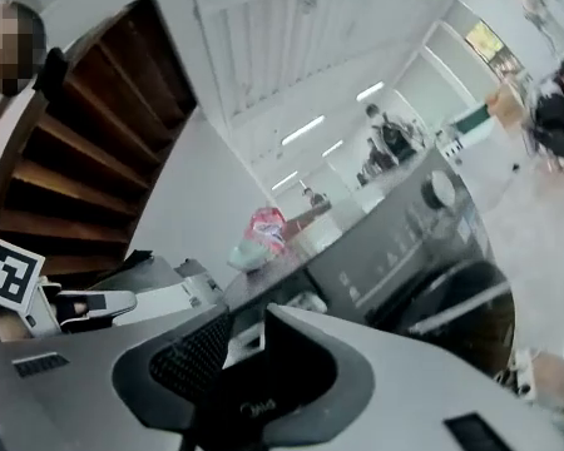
Taking 2 ft as the threshold, is the surface at (173, 188) beyond it from the camera? yes
Work out how far the surface at (256, 162) is from the surface at (213, 177). 8.2 ft
If you measured straight from the surface at (128, 105) to the surface at (173, 188) with a ruler, what would you get? 2.9 ft
